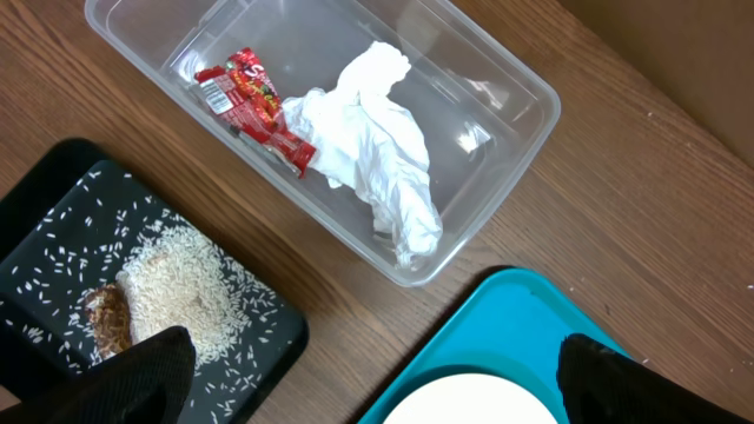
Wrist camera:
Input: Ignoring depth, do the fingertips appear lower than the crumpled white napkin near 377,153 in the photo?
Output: Yes.
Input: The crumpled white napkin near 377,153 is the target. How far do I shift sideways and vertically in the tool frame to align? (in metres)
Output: The gripper should go 0.001 metres left and 0.024 metres down.
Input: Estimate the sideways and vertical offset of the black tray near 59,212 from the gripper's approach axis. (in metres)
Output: In the gripper's frame, pointing the fingers straight at the black tray near 59,212 calls for a shift of 0.292 metres left and 0.079 metres down.
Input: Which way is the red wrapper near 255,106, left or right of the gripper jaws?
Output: Left, judging by the image.
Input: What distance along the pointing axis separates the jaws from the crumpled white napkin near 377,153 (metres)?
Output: Roughly 0.238 metres.
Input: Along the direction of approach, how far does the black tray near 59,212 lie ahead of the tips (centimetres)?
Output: Roughly 24.0 centimetres ahead of the tips.
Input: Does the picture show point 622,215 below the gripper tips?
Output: No.
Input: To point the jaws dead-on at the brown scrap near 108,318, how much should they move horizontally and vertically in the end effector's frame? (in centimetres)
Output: The in-plane displacement from the gripper axis to the brown scrap near 108,318 amounts to 22.9 centimetres left and 15.0 centimetres down.
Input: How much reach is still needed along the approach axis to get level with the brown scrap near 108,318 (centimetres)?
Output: Something like 17.9 centimetres.
